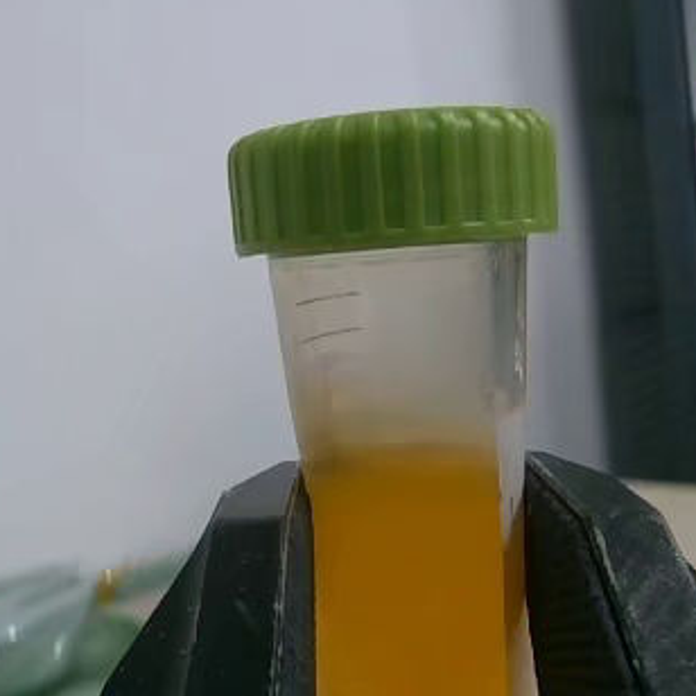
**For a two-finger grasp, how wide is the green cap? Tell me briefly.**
Something like 0.5 inches.

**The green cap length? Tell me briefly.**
About 1.2 inches.

